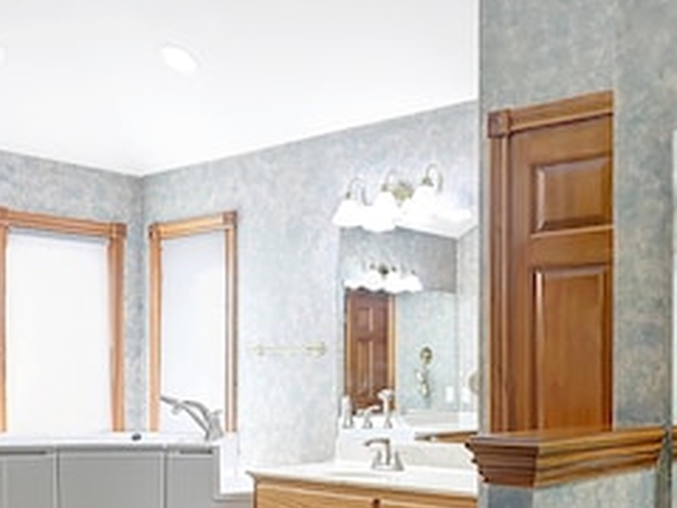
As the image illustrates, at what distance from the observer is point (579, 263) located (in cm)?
306

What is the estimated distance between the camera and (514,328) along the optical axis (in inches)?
127

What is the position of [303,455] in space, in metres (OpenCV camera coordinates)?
(-0.16, 0.99, 4.63)

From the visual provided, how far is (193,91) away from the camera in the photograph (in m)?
4.69

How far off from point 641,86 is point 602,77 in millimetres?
486

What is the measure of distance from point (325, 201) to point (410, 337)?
0.86 metres

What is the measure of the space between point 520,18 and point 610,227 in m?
0.83

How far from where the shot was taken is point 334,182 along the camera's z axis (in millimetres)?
4688

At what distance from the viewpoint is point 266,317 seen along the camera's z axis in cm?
488

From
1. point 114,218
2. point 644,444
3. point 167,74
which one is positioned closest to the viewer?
point 644,444

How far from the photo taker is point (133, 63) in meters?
4.59

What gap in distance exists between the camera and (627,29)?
8.70 ft

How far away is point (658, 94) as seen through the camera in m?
2.56

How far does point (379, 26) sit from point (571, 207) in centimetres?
117

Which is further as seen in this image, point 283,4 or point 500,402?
point 283,4

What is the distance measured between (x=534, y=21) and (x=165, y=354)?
306cm

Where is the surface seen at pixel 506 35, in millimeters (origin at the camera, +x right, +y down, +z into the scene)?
(595, -749, 3349)

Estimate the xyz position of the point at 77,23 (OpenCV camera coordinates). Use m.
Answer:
(-1.05, -0.93, 4.33)

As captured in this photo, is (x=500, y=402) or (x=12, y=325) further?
(x=12, y=325)

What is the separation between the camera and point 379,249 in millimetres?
4397

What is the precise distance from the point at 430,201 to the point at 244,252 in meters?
1.29

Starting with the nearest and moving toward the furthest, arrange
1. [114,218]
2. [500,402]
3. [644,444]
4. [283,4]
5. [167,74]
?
[644,444], [500,402], [283,4], [167,74], [114,218]
